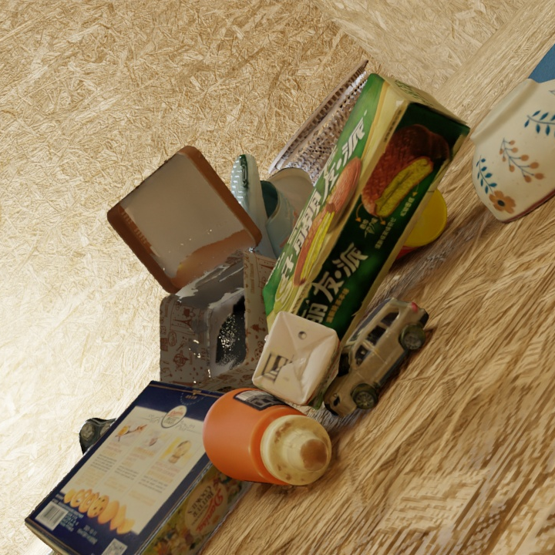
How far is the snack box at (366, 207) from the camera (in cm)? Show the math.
Opposite edges: (423, 91), (308, 321)
Actual size ≈ 22.5 cm
Size in the image = √((423 - 308)² + (321 - 91)²) = 257 px
Focal length ≈ 710 px
Depth = focal length · actual size / size in the image = 710 · 22.5 / 257 = 62.2 cm
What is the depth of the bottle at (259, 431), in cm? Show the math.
Opposite edges: (202, 441), (331, 441)
Actual size ≈ 8.5 cm
Size in the image = 331 - 202 = 129 px
Depth = focal length · actual size / size in the image = 710 · 8.5 / 129 = 46.8 cm
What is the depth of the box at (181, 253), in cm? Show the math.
Opposite edges: (173, 155), (248, 386)
Actual size ≈ 27.1 cm
Size in the image = √((248 - 173)² + (386 - 155)²) = 243 px
Depth = focal length · actual size / size in the image = 710 · 27.1 / 243 = 79.2 cm
